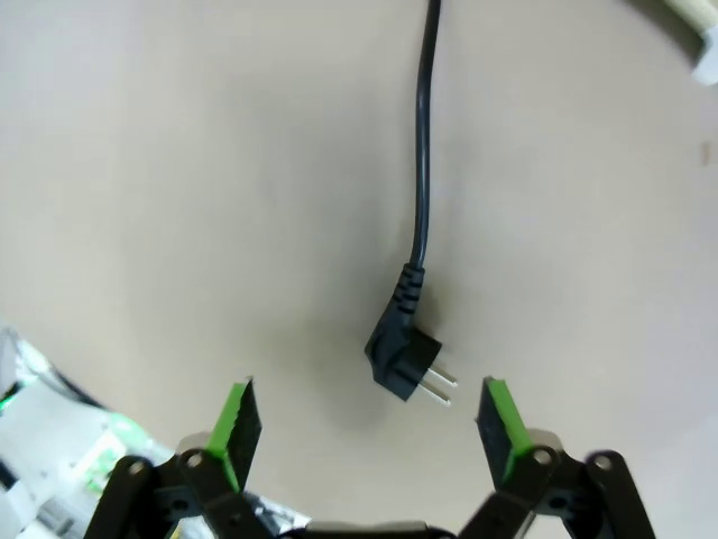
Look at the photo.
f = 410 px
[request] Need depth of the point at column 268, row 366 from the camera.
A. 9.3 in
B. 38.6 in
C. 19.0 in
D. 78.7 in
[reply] A.
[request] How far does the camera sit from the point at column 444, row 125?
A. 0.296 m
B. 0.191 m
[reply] B.
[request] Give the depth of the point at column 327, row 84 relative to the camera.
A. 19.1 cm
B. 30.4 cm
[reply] A.
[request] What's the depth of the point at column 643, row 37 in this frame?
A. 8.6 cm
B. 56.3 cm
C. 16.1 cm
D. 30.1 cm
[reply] C.
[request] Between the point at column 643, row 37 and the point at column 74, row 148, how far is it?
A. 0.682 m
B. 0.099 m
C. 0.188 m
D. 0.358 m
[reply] D.
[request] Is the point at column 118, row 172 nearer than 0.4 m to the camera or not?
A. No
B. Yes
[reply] B.
